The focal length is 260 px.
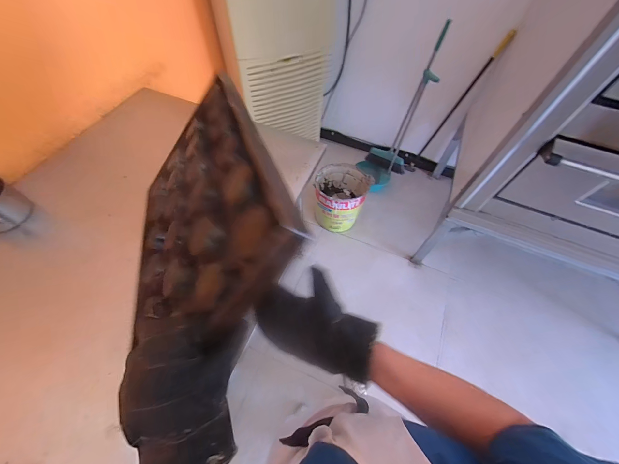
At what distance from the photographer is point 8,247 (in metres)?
0.686

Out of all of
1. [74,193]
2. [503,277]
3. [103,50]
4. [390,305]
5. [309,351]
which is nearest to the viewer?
[309,351]

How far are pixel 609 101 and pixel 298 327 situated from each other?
2.417ft

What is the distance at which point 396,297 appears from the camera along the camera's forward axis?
144.9cm

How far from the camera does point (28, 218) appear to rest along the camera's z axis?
0.712 m

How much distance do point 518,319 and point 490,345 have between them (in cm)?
18.6

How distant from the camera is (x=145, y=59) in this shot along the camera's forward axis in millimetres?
937

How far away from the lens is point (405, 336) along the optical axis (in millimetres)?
1442

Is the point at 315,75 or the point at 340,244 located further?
the point at 340,244

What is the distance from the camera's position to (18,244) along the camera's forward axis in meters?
0.692

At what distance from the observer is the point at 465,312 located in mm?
1209

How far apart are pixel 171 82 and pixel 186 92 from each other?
0.203 ft

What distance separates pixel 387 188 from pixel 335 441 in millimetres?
1378

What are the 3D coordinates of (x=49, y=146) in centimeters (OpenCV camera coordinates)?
(-79.8, -26.3, 80.1)

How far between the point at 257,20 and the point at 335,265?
121.3 centimetres

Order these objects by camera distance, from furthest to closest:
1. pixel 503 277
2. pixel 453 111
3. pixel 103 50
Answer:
pixel 453 111
pixel 503 277
pixel 103 50

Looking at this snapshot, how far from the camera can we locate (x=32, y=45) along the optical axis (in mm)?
730

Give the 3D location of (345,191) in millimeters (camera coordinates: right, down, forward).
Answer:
(206, -228, 1473)

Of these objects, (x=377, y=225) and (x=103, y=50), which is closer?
(x=103, y=50)

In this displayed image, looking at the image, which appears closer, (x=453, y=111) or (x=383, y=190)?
(x=453, y=111)

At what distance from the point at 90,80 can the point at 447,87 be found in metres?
1.346

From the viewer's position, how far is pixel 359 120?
4.927 ft

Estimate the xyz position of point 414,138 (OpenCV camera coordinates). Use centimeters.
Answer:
(55.9, -49.3, 137.5)
